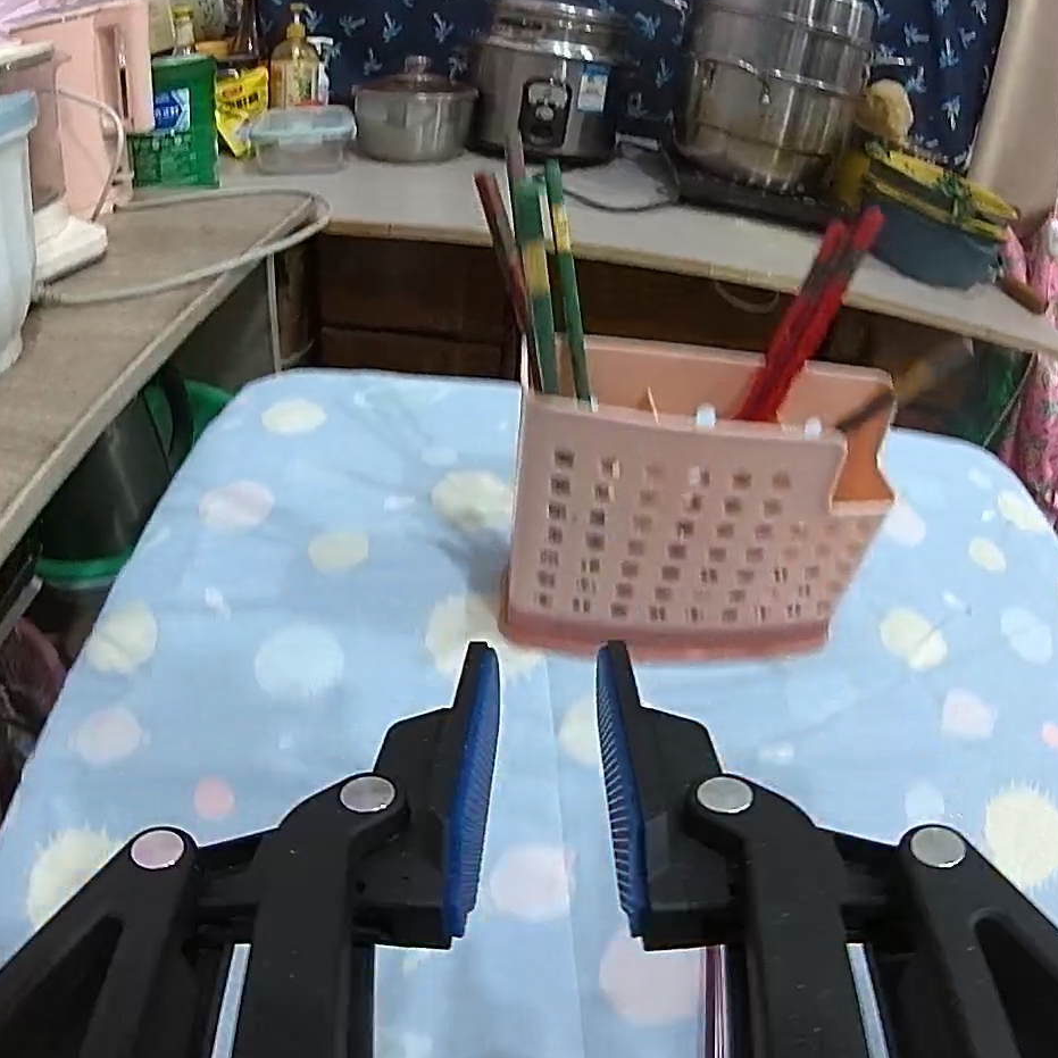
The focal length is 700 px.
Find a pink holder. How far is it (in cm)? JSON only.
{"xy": [680, 538], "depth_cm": 30.6}
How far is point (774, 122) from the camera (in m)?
0.83
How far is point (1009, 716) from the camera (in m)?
0.33
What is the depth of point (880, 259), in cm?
89.1
